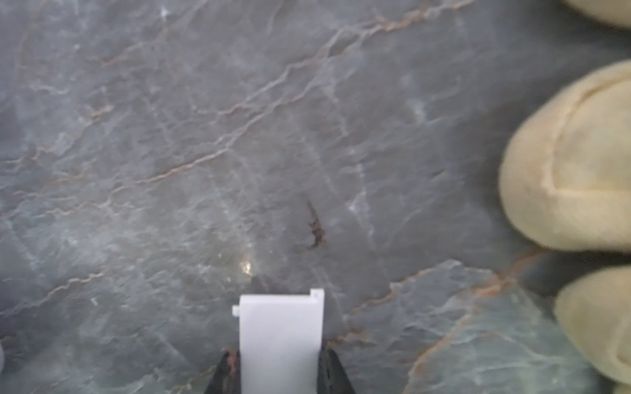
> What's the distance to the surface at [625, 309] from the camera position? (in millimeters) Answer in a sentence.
The camera is separated from the surface at [625, 309] by 72 mm.
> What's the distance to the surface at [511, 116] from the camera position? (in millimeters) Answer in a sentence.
The camera is separated from the surface at [511, 116] by 80 mm.
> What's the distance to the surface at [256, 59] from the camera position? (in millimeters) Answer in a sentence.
The camera is separated from the surface at [256, 59] by 80 mm.
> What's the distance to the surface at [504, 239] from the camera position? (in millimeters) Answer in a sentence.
The camera is separated from the surface at [504, 239] by 86 mm.
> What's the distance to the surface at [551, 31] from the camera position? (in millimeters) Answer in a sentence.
The camera is separated from the surface at [551, 31] by 75 mm.
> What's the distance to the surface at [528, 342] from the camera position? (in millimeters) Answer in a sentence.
The camera is separated from the surface at [528, 342] by 92 mm.
